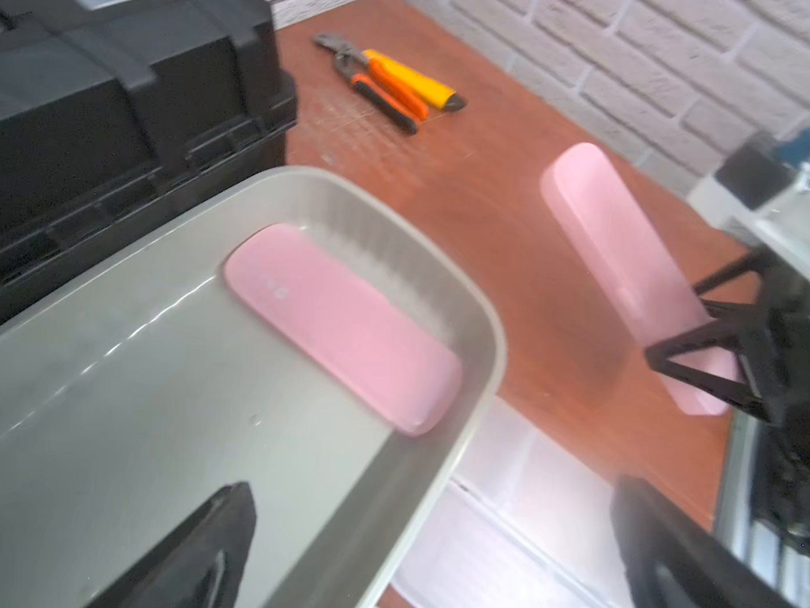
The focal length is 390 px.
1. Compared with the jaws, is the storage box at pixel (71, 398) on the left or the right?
left
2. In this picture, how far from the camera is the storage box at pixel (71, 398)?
It's roughly 26.2 cm from the lens.
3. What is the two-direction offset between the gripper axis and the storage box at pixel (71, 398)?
You'd move 24.7 cm left and 10.0 cm down.
